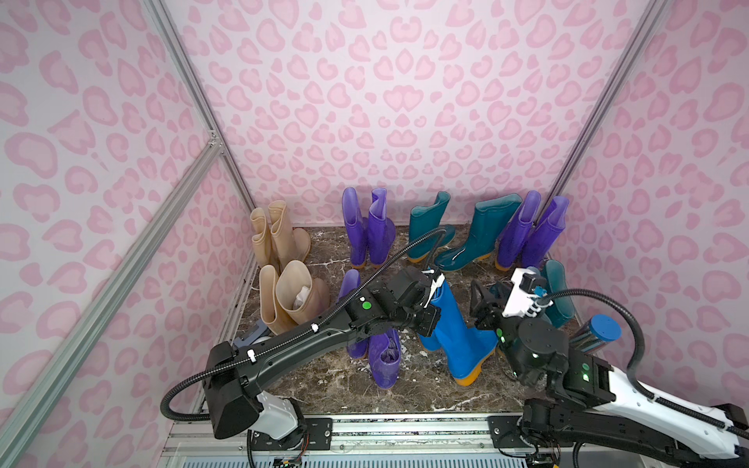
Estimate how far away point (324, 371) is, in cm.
85.8
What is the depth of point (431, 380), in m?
0.84
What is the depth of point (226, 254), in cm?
103.5
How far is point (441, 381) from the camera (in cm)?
83.6
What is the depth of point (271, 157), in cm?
103.5
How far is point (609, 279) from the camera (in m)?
0.91
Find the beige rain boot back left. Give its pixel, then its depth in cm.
(258, 216), 90.1 cm
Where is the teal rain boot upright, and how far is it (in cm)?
(492, 215), 91.2 cm
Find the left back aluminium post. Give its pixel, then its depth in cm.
(240, 204), 113.4 cm
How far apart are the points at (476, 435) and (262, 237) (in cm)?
79.0
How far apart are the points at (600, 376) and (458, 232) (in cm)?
78.6
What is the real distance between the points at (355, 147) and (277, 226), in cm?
38.9
